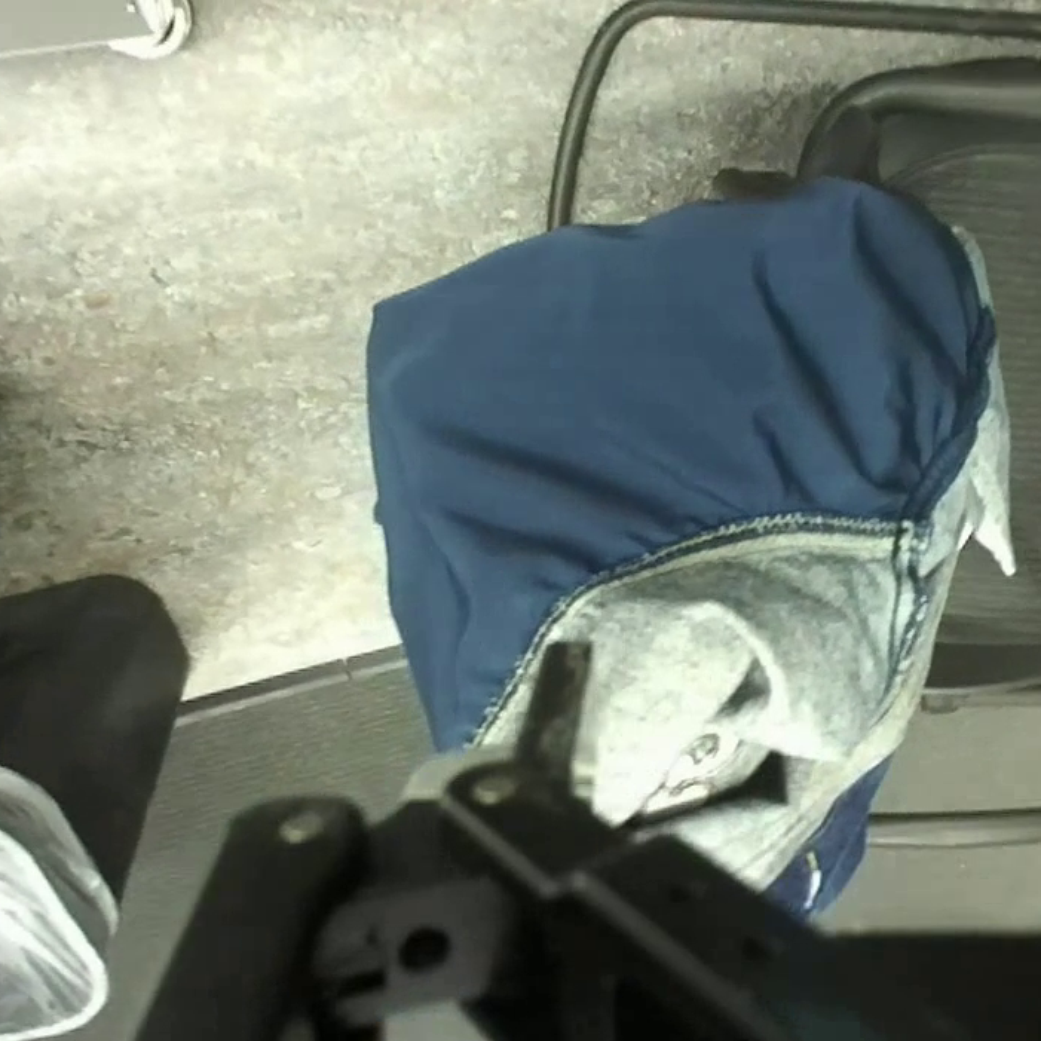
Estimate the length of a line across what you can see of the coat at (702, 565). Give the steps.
Actual size ≈ 25.8 cm
Edges: (392, 614), (1010, 518)
Apparent size = √((1010 - 392)² + (614 - 518)²) = 625 px
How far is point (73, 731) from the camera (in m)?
1.164
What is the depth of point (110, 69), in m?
1.155
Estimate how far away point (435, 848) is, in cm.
11.2
